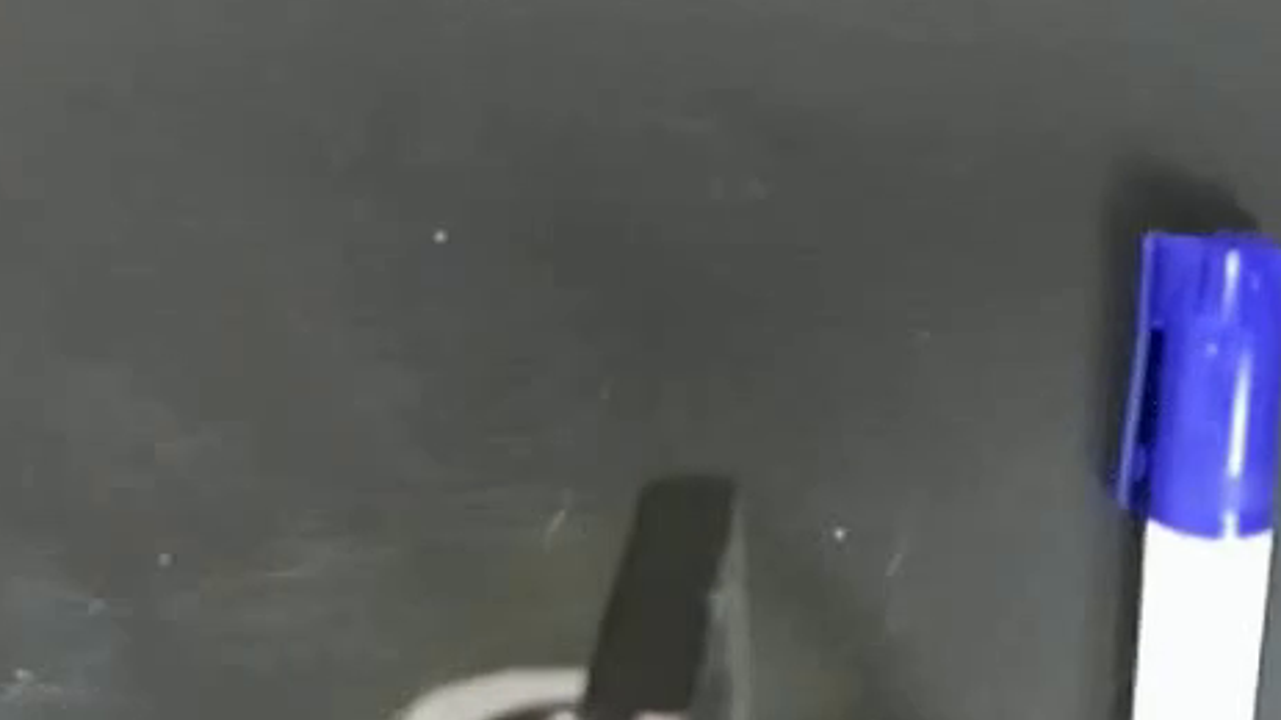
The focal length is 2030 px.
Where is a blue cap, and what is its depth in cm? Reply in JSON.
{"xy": [1207, 342], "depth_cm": 25.3}
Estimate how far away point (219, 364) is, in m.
0.269
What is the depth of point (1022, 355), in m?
0.267
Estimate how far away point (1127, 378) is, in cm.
26.7
